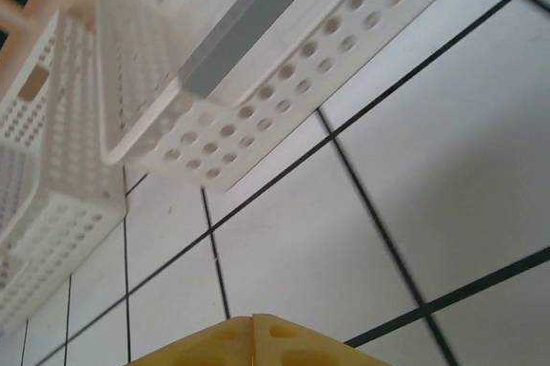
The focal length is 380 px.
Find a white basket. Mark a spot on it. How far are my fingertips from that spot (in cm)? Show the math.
Where the fingertips would meet: pixel (253, 335), depth ≈ 9.3 cm
White basket: pixel (43, 200), depth ≈ 28.2 cm
Ahead = object depth - fingertip depth = 28.2 - 9.3 = 18.9 cm
Right of the fingertips ≈ -15.4 cm
Down from the fingertips ≈ -3.2 cm
Distance = sqrt(ahead^2 + right^2 + down^2) = sqrt(18.9^2 + (-15.4)^2 + (-3.2)^2) = 24.6 cm
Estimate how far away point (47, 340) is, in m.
0.37
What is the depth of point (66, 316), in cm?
35.7
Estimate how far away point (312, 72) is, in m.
0.20
